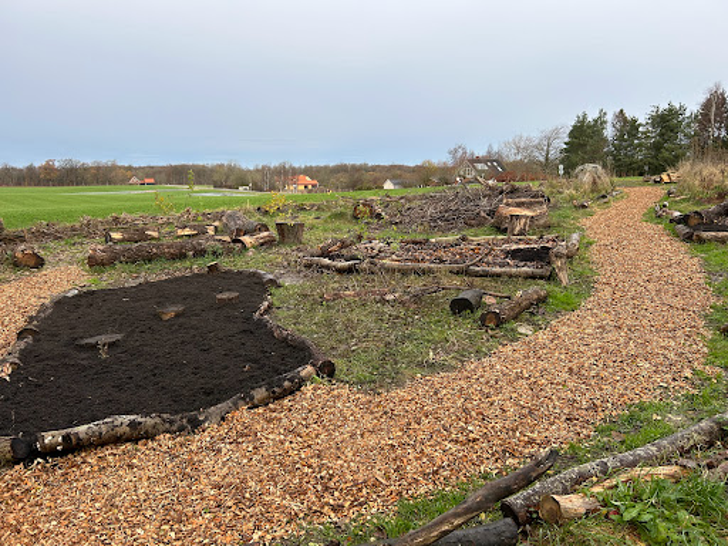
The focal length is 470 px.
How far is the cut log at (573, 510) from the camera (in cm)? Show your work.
Opposite edges: (538, 510), (600, 506)
Actual size ≈ 38.2 cm
Apparent size = sqrt((600 - 538)^2 + (510 - 506)^2) = 62 px
Distance from the camera = focal length * actual size / apparent size = 470 * 38.2 / 62 = 289.6 cm
